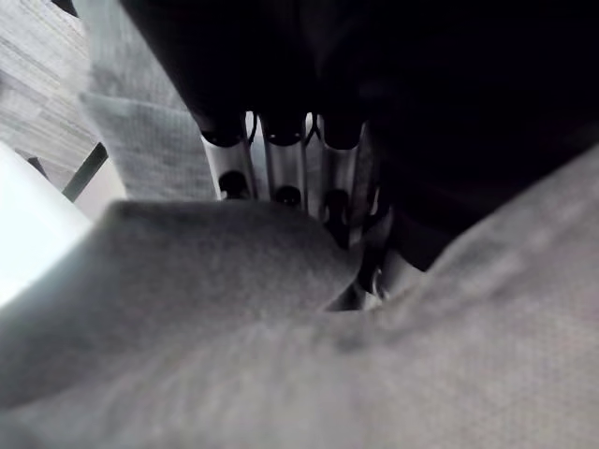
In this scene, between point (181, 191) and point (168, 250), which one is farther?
point (181, 191)

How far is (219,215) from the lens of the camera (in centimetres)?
7.2

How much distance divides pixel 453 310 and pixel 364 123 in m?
0.050

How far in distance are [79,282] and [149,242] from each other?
0.57 inches

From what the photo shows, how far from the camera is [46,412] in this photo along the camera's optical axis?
0.051 metres

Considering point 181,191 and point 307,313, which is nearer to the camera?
point 307,313

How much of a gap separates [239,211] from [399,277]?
5.5cm

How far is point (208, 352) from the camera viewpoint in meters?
0.063

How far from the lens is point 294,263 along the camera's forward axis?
0.248ft

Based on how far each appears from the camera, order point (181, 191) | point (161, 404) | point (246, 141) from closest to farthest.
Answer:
point (161, 404) < point (246, 141) < point (181, 191)

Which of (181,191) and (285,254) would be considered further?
(181,191)

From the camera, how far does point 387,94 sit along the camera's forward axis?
0.062m

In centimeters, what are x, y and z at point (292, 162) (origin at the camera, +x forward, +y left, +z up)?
(8.0, 0.4, 2.2)

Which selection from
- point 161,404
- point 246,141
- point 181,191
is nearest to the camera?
point 161,404

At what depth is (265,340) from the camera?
0.066 meters

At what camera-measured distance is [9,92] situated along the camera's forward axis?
30.71 inches

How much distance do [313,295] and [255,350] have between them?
21mm

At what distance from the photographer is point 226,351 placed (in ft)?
0.209

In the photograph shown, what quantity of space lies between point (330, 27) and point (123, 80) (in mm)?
89

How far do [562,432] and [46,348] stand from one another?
93mm

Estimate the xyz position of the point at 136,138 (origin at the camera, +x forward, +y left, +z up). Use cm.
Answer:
(11.2, 6.5, 3.9)

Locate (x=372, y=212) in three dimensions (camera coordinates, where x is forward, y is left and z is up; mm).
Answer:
(89, -20, 9)

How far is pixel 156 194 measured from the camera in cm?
12.3
